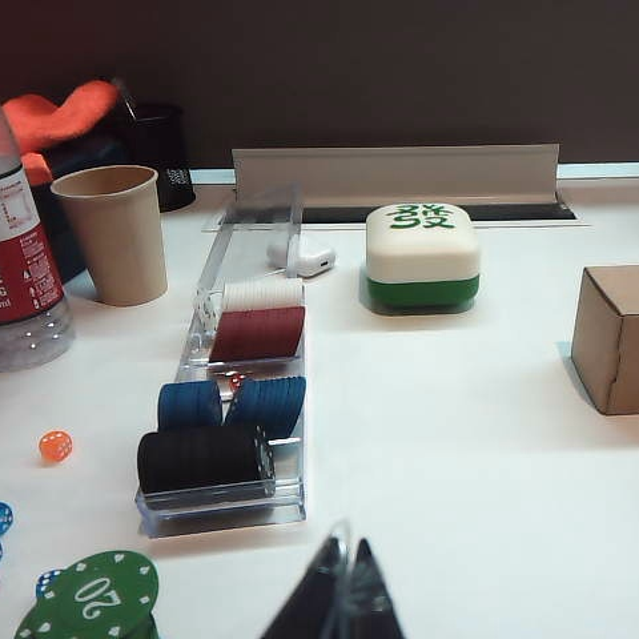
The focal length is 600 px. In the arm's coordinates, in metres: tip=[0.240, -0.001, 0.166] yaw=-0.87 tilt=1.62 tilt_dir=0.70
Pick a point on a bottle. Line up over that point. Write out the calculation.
Bottle: at (17, 312)
Where the gripper would land: below the image
Gap right in the image ≈ -0.240 m
Gap up in the image ≈ 0.276 m
Image right, in the arm's axes = (cos(yaw), sin(yaw)) = (cos(-0.87), sin(-0.87)) = (0.645, -0.764)
Image up, in the arm's axes = (-sin(yaw), cos(yaw)) = (0.764, 0.645)
Move = gap right · image right + gap up · image up = -0.240 · (0.645, -0.764) + 0.276 · (0.764, 0.645) = (0.056, 0.361) m
Goal = tip + move = (0.240, -0.001) + (0.056, 0.361) = (0.296, 0.360) m
Distance to move = √(0.056² + 0.361²) = 0.365 m
Lined up already (within 0.02 m)? 0.365 ≥ 0.02, so no
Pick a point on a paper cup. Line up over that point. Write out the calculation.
Paper cup: at (109, 203)
Where the gripper would land: below the image
Gap right in the image ≈ -0.203 m
Gap up in the image ≈ 0.352 m
Image right, in the arm's axes = (cos(yaw), sin(yaw)) = (cos(-0.87), sin(-0.87)) = (0.645, -0.764)
Image up, in the arm's axes = (-sin(yaw), cos(yaw)) = (0.764, 0.645)
Move = gap right · image right + gap up · image up = -0.203 · (0.645, -0.764) + 0.352 · (0.764, 0.645) = (0.138, 0.382) m
Goal = tip + move = (0.240, -0.001) + (0.138, 0.382) = (0.378, 0.381) m
Distance to move = √(0.138² + 0.382²) = 0.406 m
Lined up already (within 0.02 m)? 0.406 ≥ 0.02, so no
